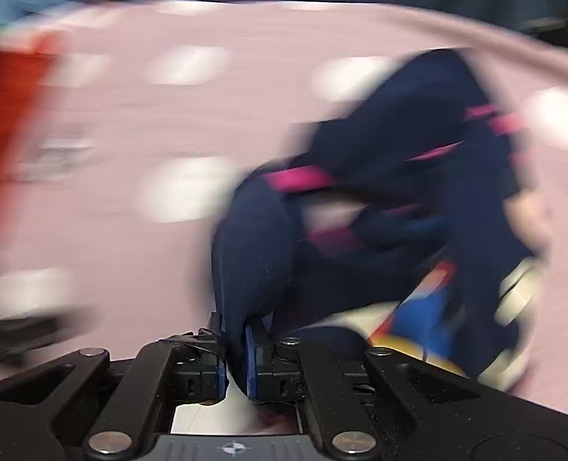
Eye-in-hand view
> In this picture, how far from the camera is the navy garment near (401, 191)? [millimeters] No need to be exact. Number only.
284
> Could you figure out which of the spot at (166, 275) and the spot at (370, 271) is farther away?
spot at (166, 275)
> what depth is the spot at (503, 212) at
[millimeters] No need to be exact. Number only.
228
> Please report the distance between the lens and the spot at (132, 187). [millimeters] No need to be exact. Number only.
405
> What's the distance between the navy garment near (401, 191) and the spot at (510, 182)? [millimeters] No need to be exact. Number only.
79
